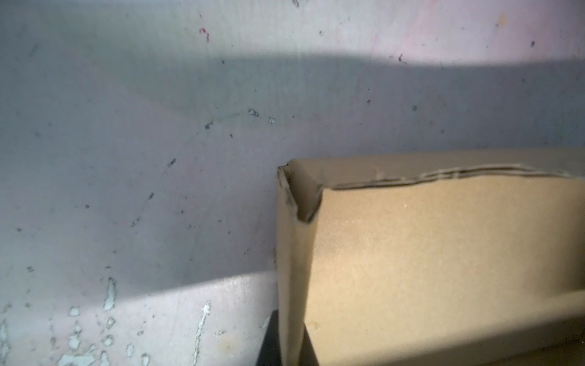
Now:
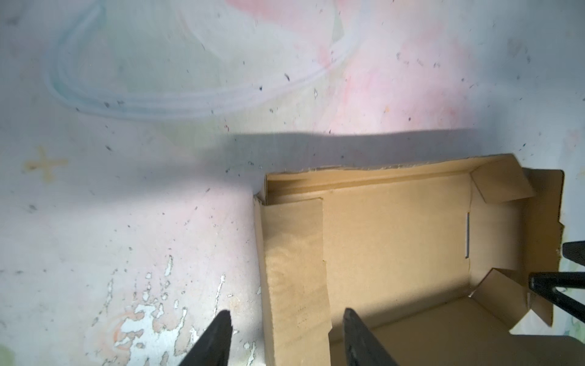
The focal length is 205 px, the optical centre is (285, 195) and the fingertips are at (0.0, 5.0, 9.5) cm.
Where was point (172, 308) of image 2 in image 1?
[124, 357]
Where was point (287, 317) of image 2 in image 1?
out of view
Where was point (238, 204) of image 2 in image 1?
[231, 189]
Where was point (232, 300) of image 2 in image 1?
[222, 339]
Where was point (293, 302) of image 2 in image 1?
out of view
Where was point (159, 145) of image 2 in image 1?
[56, 62]
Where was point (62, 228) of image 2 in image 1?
out of view
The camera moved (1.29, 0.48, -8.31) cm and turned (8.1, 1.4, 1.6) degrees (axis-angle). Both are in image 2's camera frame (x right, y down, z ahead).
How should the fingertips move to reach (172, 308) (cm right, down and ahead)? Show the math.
Same point in image 1: (124, 357)
Lens distortion: small
Without the rotation = (124, 357) rotated by (-8.1, -1.4, -1.6) degrees = (98, 420)
Disparity in y = 420 - 308 = 112 px
Pixels from centre = 420 - 195 = 225 px
Depth = (focal length * move down - pixels from centre * move ahead) / disparity = (205 * 0.48 - 225 * (-8.31)) / 112 = (98.4 - (-1869.75)) / 112 = 1968.15 / 112 = 17.6 cm
Right of the camera ~ -9.7 cm
Down from the camera ~ 9.0 cm
From the fingertips = (right, down, depth) - fingertips = (-9.7, 9.0, 17.6) - (0.0, 5.0, 9.5) = (-9.7, 4.0, 8.1) cm
If I closed now, would that point be between the fingertips? no
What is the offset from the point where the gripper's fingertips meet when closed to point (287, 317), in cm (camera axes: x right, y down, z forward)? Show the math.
Same point in image 1: out of view, so can't triangulate
Estimated depth ~ 14.5 cm
Right of the camera ~ 0.1 cm
Down from the camera ~ 8.0 cm
From the fingertips = (right, down, depth) - fingertips = (0.1, 8.0, 14.5) - (0.0, 5.0, 9.5) = (0.1, 3.0, 5.0) cm
If I closed now, would that point be between the fingertips? no
